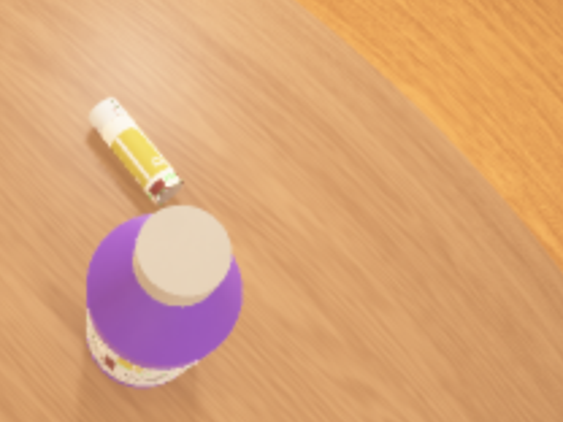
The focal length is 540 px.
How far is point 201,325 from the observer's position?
184 mm

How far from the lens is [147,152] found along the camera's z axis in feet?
0.999

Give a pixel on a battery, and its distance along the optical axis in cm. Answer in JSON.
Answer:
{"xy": [136, 150], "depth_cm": 30.3}

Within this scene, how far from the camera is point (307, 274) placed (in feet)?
1.086

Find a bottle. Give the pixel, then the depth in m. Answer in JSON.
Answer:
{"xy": [174, 274], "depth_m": 0.160}

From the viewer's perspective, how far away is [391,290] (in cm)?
34.8

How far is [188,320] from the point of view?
0.585 ft

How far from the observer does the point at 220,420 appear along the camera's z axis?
0.277 meters

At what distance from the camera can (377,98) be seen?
1.356ft

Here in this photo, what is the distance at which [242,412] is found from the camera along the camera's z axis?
283mm
